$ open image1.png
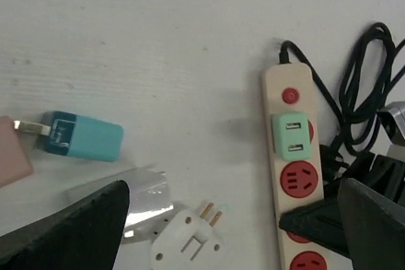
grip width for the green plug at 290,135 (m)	0.030
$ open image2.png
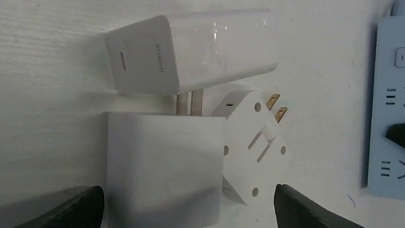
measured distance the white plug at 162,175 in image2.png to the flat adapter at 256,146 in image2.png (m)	0.079
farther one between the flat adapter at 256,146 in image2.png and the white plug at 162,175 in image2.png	flat adapter
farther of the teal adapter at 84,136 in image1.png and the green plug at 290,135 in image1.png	green plug
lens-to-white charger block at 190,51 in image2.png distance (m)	0.114
